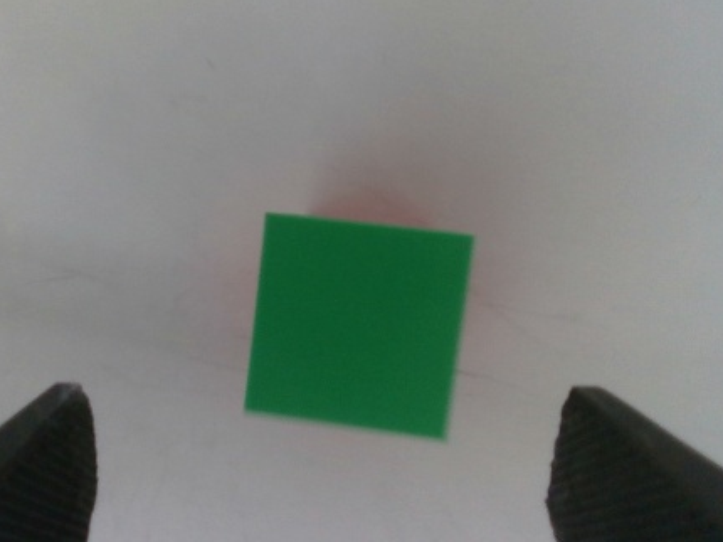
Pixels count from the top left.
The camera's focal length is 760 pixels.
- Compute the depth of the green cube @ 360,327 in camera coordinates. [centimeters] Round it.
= 18
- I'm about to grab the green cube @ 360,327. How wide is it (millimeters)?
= 49
